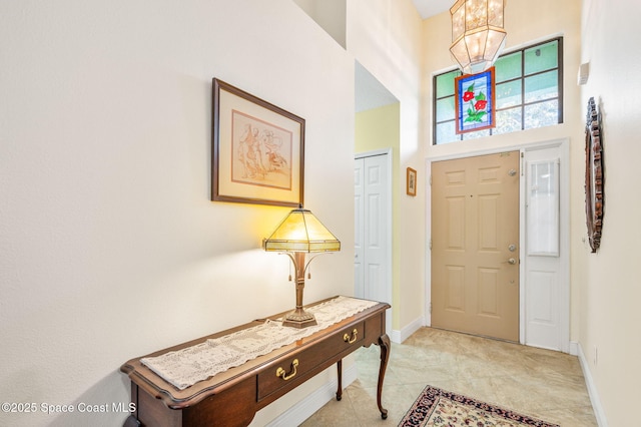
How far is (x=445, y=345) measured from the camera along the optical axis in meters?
3.15

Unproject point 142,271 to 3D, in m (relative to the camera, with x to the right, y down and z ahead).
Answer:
(-0.70, 0.23, 1.21)

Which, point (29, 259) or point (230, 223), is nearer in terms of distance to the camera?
point (29, 259)

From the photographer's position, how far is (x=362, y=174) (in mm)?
3602

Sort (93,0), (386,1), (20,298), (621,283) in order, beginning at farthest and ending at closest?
(386,1)
(621,283)
(93,0)
(20,298)

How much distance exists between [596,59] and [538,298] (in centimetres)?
218

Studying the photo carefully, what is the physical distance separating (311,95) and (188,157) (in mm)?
1047

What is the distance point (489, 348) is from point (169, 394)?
10.3ft

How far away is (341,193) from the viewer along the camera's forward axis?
7.72 feet

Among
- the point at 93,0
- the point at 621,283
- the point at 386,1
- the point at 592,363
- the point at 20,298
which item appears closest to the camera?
the point at 20,298

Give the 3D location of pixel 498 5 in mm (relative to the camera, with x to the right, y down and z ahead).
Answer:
(1076, -1258, 1862)

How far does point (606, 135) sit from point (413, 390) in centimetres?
209

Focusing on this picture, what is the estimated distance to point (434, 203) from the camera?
3742 mm

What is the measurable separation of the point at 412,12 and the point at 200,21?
3.05m

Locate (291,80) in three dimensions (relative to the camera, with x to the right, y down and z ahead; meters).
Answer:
(-0.18, -0.83, 1.92)

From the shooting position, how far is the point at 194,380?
3.24 ft

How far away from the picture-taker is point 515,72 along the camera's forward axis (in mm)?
3369

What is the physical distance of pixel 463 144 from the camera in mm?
3537

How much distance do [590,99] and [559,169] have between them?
98 cm

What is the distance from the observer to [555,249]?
9.94ft

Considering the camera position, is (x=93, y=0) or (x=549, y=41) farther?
(x=549, y=41)

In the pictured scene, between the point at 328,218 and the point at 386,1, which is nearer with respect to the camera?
the point at 328,218

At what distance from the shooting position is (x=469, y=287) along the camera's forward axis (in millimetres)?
3480
